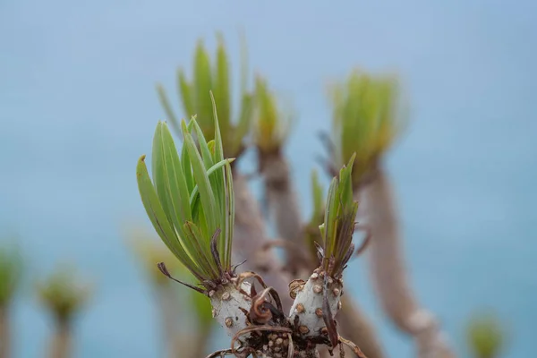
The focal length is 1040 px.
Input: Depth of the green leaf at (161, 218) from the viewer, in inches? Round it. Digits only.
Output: 22
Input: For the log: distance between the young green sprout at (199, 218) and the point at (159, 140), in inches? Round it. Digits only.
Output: 2
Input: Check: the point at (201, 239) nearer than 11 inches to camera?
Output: no
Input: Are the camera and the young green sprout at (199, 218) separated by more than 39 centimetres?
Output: yes
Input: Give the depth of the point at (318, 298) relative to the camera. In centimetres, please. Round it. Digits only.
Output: 55
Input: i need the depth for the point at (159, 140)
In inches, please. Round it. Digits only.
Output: 22
